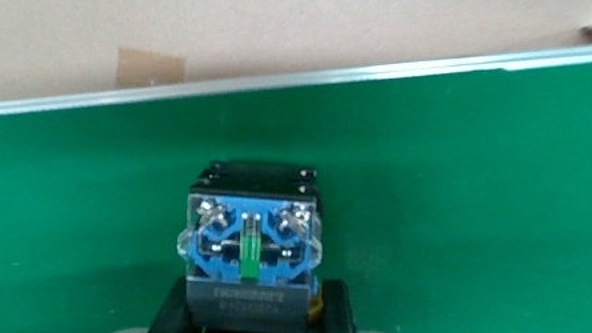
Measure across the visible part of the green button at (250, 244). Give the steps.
Actual size ≈ 1.7 cm
Edge pixels: (250, 213), (250, 280)
Size in the image = 280 − 213 = 67 px
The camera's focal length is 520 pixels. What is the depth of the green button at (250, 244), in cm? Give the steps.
Depth = focal length × actual size / size in the image = 520 × 1.7 / 67 = 13.2 cm
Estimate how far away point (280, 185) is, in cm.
14.2
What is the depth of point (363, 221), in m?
0.16
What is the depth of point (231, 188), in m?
0.14
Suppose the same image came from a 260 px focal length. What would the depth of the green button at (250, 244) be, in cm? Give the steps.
Depth = focal length × actual size / size in the image = 260 × 1.7 / 67 = 6.6 cm
